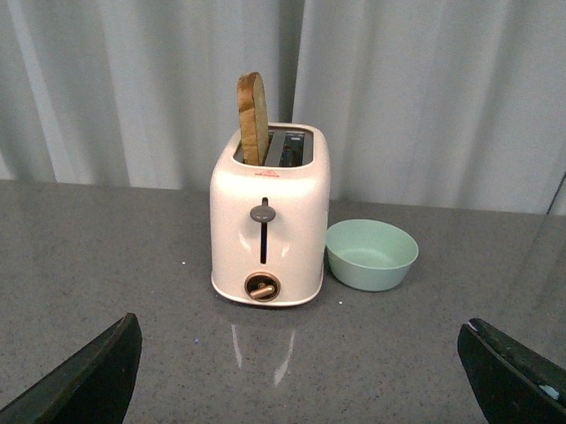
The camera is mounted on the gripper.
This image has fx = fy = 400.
Which side of the image, left or right, is farther from the mint-green bowl at (371, 253)?
left

Suppose a toy car drives from the mint-green bowl at (371, 253) straight to the photo's left side. Does it have to cross the middle of the photo?
yes

